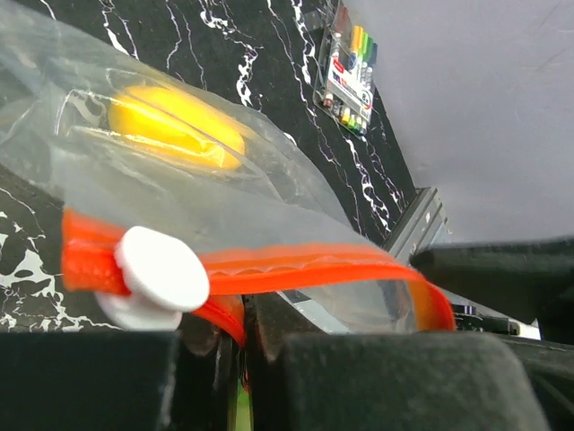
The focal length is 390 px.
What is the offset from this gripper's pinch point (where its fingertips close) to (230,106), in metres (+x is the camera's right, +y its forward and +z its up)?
(-0.036, 0.210, 0.122)

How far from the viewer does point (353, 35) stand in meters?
0.514

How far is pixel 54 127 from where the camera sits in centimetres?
23.5

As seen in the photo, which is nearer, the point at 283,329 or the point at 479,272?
the point at 283,329

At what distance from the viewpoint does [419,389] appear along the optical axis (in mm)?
32

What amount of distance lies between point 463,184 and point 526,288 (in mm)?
514

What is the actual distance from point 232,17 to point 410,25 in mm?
279

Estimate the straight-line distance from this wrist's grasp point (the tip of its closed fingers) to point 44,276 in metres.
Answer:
0.161

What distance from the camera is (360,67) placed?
0.516m

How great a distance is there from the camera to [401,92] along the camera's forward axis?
0.589m

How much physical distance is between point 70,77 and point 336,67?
31.3 centimetres

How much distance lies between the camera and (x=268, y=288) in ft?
0.351

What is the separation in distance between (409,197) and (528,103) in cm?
18.9

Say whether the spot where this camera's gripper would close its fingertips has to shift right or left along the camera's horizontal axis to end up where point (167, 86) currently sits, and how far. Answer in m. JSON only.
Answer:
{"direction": "left", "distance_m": 0.079}

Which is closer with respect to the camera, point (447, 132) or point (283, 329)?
point (283, 329)

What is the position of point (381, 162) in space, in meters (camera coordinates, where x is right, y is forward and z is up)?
(0.130, 0.558, 0.074)

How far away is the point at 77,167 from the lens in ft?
0.785

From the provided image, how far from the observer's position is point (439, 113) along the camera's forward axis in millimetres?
579

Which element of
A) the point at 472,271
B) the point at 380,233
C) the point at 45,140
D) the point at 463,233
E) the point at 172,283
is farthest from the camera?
the point at 463,233

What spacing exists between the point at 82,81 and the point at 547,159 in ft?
1.841

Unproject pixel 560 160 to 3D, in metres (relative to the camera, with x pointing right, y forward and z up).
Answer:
(0.351, 0.536, 0.071)

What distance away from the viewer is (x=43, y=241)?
232 mm

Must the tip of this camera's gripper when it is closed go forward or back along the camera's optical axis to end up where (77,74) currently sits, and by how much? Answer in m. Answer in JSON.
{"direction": "forward", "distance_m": 0.103}

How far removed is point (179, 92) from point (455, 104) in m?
0.408

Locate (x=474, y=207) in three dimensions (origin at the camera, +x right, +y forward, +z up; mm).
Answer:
(293, 640, 12)

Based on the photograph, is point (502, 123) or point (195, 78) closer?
point (195, 78)

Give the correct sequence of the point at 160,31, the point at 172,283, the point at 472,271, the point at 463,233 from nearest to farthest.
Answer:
the point at 172,283, the point at 472,271, the point at 160,31, the point at 463,233
